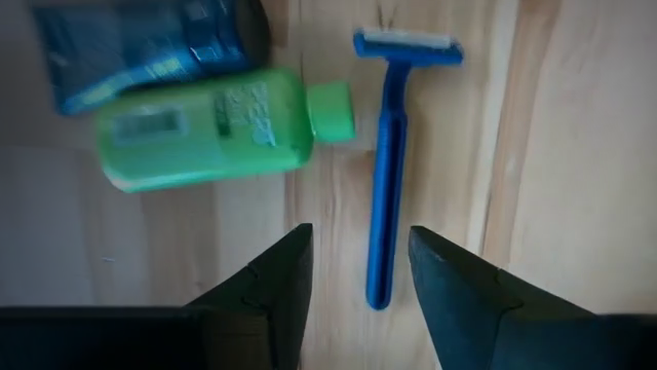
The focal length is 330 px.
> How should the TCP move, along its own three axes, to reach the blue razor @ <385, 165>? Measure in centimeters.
right 1.2 cm, up 1.8 cm, forward 3.3 cm
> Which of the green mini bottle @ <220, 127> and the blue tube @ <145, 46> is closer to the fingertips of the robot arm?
the green mini bottle
